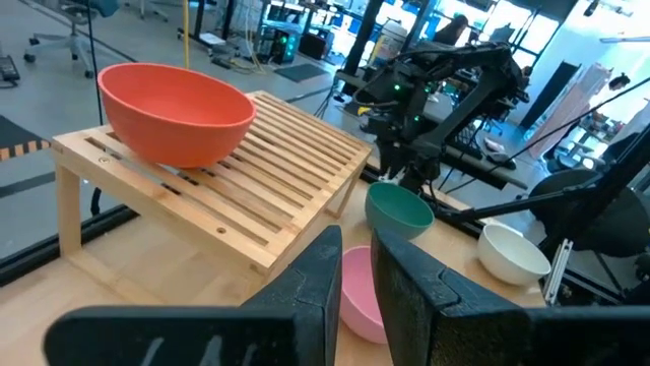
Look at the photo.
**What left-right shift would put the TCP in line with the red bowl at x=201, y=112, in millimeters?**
Left 166 mm.

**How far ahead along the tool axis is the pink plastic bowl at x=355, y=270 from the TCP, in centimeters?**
33.4 cm.

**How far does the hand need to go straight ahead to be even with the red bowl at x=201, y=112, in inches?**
12.3 in.

